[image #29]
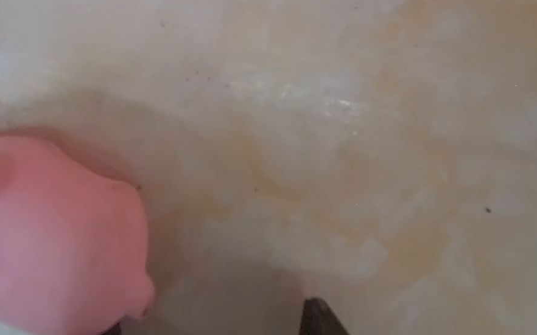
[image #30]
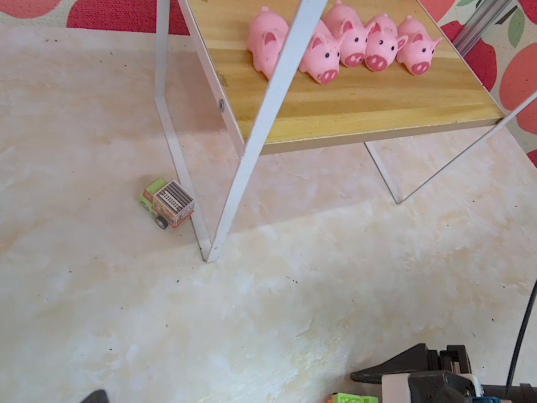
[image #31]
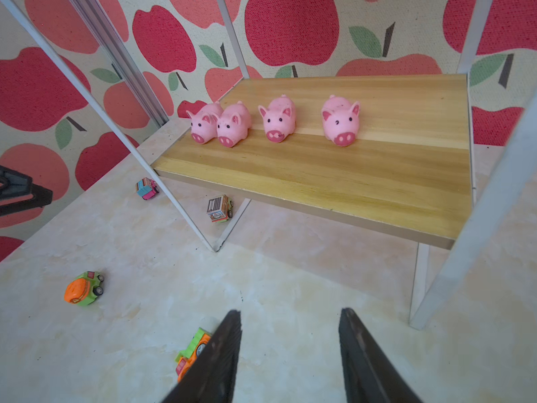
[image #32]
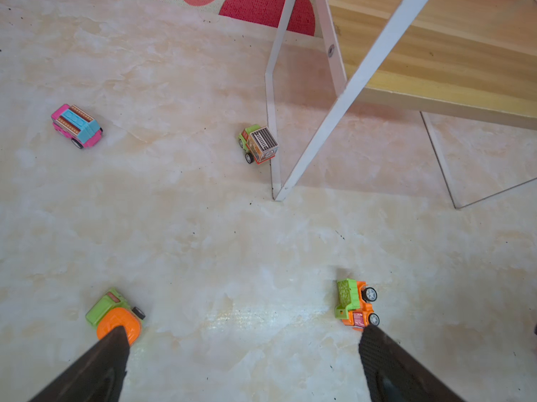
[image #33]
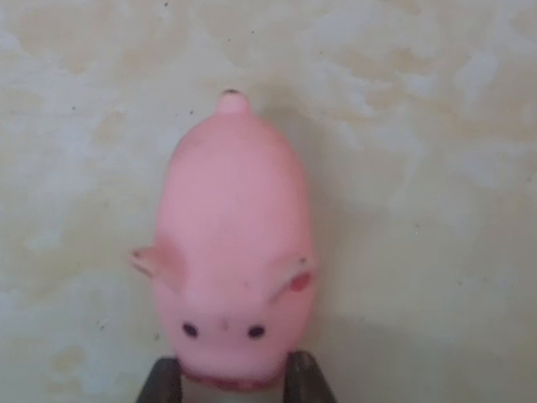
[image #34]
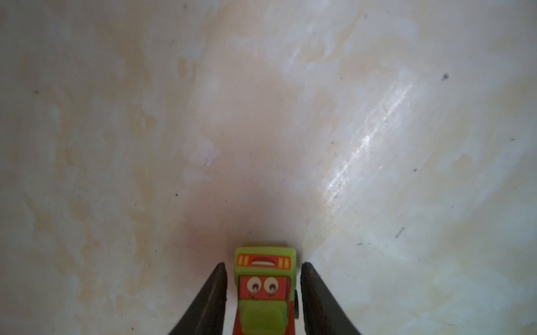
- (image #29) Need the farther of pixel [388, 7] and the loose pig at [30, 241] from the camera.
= pixel [388, 7]
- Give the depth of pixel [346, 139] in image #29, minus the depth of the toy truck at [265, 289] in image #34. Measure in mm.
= 24
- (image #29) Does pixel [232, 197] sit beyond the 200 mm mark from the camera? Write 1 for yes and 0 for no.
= 0
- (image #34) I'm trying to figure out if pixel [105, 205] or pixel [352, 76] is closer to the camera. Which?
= pixel [352, 76]
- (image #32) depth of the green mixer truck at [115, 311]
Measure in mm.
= 178
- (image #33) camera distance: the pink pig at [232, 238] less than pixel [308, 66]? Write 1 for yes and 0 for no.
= 1
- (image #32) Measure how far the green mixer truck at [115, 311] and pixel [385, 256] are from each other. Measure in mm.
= 299
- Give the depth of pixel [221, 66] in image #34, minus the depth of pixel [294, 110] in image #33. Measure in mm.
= -56
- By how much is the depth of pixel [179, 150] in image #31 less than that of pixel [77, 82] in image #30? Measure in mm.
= 113
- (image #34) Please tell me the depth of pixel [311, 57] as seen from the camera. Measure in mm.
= 70
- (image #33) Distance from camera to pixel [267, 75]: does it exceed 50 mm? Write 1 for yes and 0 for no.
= 1
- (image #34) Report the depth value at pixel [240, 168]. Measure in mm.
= 85
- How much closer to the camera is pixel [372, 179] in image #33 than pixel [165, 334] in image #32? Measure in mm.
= 91
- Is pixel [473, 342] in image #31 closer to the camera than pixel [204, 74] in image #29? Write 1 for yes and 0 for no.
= 0
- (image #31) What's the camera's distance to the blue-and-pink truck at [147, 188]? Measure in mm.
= 480
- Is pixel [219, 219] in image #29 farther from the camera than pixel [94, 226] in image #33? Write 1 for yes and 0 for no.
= 0
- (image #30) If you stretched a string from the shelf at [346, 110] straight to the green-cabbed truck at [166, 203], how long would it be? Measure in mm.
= 176
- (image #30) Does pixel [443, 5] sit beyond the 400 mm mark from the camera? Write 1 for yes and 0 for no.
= 1
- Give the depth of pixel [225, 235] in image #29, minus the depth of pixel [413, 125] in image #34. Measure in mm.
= 26
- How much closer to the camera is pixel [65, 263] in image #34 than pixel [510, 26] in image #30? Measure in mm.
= 593
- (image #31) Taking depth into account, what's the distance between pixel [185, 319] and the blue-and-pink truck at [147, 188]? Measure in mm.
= 272
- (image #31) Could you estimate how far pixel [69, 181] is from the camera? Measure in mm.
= 622
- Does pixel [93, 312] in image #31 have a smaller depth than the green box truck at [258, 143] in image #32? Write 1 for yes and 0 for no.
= 0
